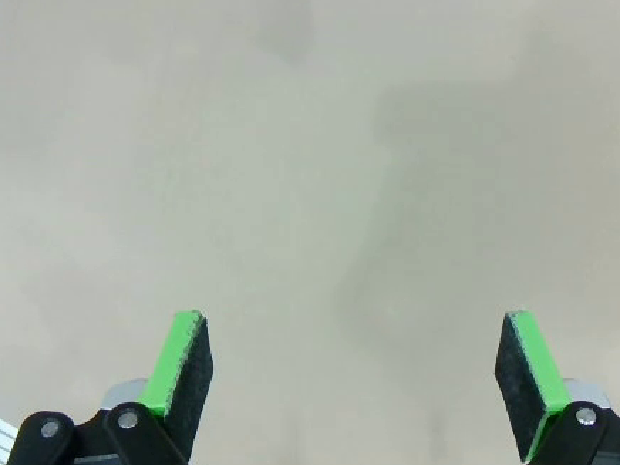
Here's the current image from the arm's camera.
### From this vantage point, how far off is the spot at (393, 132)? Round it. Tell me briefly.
30 centimeters, roughly.

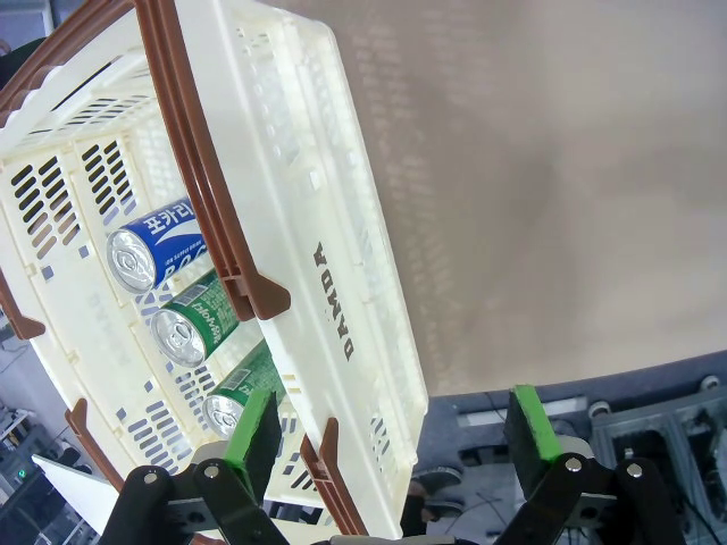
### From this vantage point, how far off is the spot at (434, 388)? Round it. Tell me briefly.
40 centimeters, roughly.

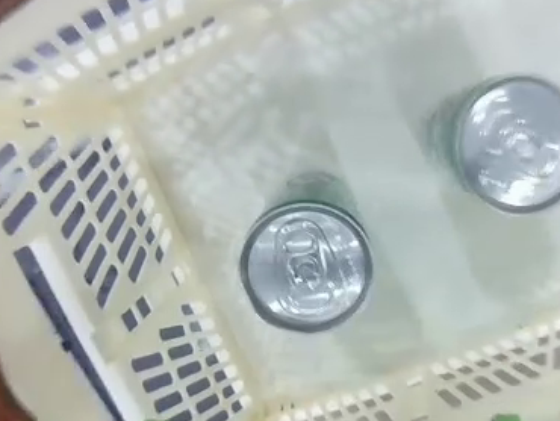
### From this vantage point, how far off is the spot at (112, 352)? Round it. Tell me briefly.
23 centimeters, roughly.

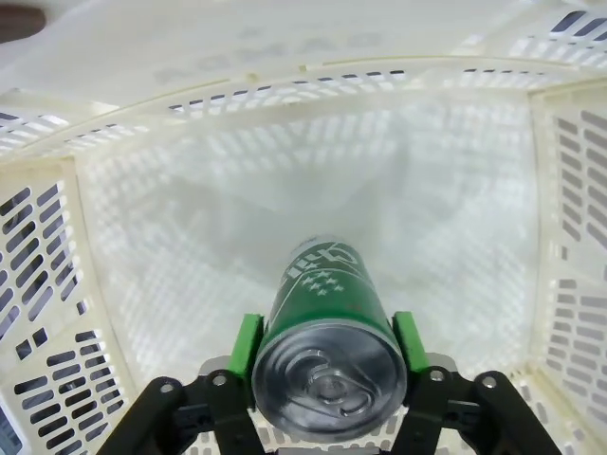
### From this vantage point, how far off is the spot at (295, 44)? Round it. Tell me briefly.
9 centimeters, roughly.

